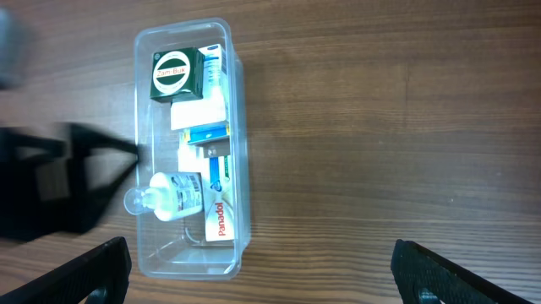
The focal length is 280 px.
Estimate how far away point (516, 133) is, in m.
0.360
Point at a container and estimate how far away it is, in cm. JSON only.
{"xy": [177, 256], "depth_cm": 38.3}
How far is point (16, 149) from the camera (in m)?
0.149
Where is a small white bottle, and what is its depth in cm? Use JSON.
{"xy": [172, 198], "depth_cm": 33.5}
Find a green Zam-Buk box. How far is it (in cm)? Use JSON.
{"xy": [177, 67], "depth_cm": 34.3}
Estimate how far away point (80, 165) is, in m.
0.173
